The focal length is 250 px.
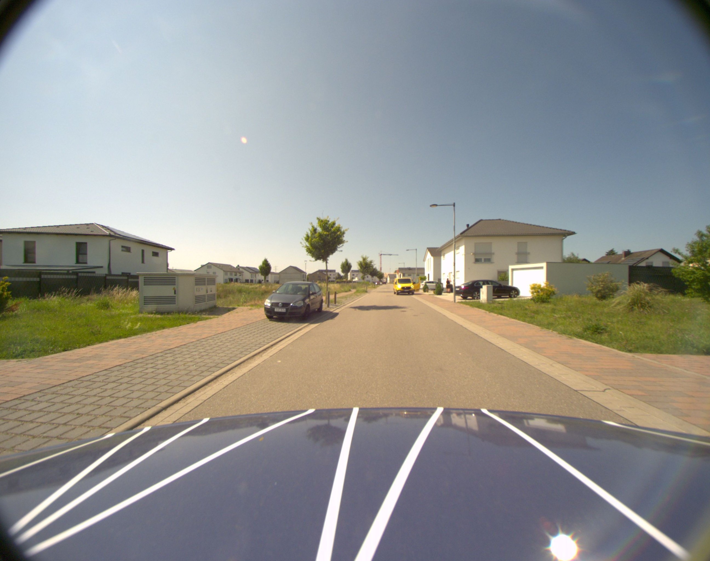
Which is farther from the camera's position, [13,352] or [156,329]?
[156,329]

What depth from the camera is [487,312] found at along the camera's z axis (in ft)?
36.9

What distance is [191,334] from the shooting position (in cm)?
736

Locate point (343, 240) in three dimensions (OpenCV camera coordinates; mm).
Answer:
(-824, -2723, 15767)

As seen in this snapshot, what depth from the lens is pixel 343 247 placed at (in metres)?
16.0

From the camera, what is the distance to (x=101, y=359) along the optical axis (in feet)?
16.7

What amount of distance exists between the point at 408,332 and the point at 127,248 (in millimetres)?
35613

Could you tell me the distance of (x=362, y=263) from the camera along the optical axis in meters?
40.5

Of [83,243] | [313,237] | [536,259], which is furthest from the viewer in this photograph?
[83,243]

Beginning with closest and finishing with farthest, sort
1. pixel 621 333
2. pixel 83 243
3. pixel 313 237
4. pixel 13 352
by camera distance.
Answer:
1. pixel 13 352
2. pixel 621 333
3. pixel 313 237
4. pixel 83 243

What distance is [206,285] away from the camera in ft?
39.7

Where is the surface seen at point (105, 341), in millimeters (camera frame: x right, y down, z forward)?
(-6268, 1455, 6226)

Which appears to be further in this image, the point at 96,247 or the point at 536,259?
the point at 96,247

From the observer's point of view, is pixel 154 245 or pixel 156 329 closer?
pixel 156 329

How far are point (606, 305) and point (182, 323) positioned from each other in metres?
18.9

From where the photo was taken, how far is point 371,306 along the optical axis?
615 inches

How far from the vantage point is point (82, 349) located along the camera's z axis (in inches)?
222

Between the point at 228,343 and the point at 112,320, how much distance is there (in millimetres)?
5808

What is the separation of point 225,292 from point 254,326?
28834 millimetres

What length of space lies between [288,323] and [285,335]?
2.07 metres

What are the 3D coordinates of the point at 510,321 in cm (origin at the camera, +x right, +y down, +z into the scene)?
(557, 138, 903)

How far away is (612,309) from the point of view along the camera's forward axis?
10.2 metres

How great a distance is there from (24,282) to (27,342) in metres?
15.5
